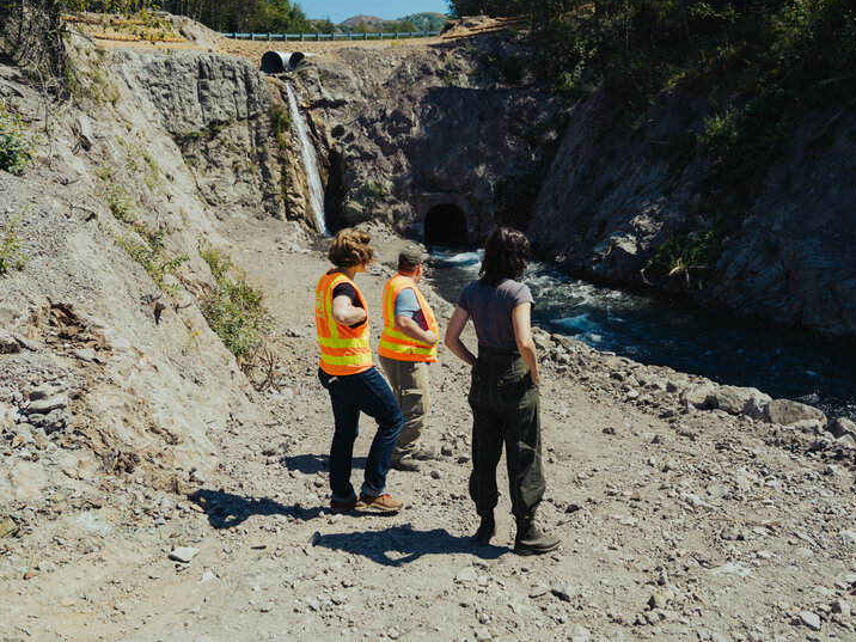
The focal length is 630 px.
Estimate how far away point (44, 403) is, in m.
4.461
